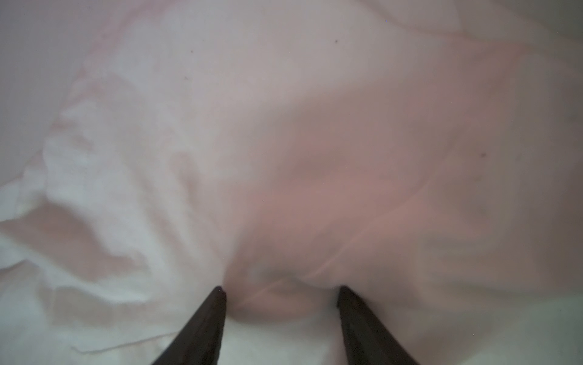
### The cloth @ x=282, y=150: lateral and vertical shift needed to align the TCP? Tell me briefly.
Approximately 2 mm to the right and 54 mm up.

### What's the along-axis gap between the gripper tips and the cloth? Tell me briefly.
The cloth is 39 mm ahead.

